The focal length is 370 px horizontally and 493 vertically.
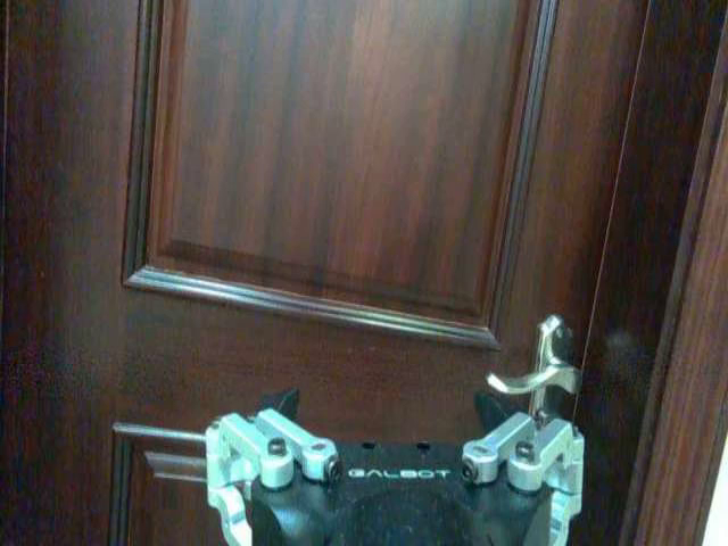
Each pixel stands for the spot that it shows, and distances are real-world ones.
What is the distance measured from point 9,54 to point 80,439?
31.1 centimetres

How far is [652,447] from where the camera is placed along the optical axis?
1.250ft

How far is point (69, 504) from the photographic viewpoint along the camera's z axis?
426mm

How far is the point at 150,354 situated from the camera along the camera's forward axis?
41.8 centimetres

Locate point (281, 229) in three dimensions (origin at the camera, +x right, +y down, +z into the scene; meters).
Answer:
(-0.102, -0.042, 0.422)

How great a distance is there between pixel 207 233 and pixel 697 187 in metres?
0.511

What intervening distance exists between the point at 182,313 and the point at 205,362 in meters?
0.049

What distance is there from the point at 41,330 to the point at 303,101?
0.344 meters

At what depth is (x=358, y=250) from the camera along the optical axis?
433 millimetres

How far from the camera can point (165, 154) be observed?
1.314 ft

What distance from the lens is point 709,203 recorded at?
0.360 metres

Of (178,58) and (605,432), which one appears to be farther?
(605,432)

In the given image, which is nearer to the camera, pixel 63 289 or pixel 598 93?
pixel 63 289

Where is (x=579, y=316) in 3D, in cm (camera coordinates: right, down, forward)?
(26.2, 3.7, 46.6)

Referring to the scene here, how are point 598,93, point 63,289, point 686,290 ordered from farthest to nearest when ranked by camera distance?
1. point 598,93
2. point 63,289
3. point 686,290

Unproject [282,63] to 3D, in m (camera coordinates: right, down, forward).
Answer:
(-0.097, -0.177, 0.404)

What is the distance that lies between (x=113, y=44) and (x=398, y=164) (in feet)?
1.034

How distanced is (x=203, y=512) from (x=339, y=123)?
0.383 metres

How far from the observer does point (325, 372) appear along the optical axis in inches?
17.38

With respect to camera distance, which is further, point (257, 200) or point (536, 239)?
point (536, 239)

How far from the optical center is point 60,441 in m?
0.417

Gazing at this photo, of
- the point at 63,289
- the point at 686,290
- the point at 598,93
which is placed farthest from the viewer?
the point at 598,93

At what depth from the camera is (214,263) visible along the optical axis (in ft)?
1.372
